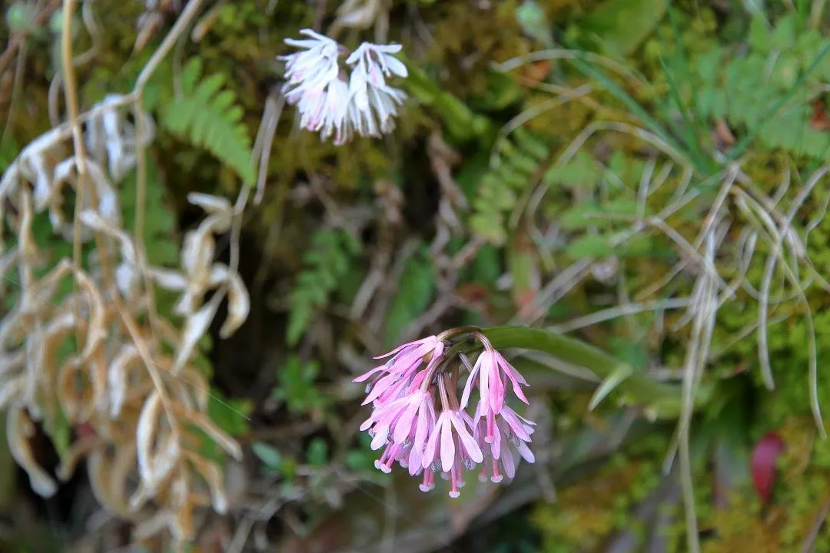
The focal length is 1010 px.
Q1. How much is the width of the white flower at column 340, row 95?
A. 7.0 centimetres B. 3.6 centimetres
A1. B.

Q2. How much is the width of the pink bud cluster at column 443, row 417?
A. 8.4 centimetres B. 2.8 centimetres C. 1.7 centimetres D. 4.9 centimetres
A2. D.

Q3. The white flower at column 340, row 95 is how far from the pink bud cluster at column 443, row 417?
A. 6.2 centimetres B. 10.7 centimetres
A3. B.

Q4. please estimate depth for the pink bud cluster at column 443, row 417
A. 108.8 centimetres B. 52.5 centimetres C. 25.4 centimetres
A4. C.

